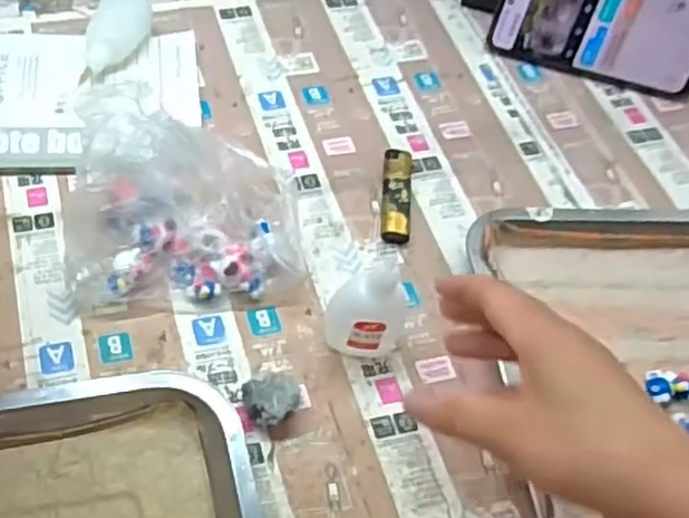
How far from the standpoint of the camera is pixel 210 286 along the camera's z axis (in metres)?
0.46

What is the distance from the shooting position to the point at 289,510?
0.40 metres

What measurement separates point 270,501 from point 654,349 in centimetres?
27.7

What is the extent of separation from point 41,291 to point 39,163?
4.08 inches

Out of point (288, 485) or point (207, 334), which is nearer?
point (288, 485)

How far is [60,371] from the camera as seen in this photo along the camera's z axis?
409 millimetres

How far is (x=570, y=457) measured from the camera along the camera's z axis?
29.4 cm

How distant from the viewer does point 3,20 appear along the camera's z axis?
22.23 inches

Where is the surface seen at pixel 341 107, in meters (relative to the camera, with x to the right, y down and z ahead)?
(-0.008, -0.115, 0.583)

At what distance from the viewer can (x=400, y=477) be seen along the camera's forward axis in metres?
0.42

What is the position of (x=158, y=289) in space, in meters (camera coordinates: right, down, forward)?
(-0.118, 0.020, 0.447)

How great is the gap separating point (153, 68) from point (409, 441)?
34.0 centimetres

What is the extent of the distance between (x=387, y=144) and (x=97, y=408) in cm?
29.7

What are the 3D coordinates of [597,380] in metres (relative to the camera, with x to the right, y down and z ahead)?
(0.096, 0.049, 0.311)

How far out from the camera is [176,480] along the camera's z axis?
38.5 centimetres

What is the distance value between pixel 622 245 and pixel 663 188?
7.7cm

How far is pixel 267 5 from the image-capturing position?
63.4 cm

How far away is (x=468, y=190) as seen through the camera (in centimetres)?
56.2

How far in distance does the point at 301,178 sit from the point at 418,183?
0.09 meters
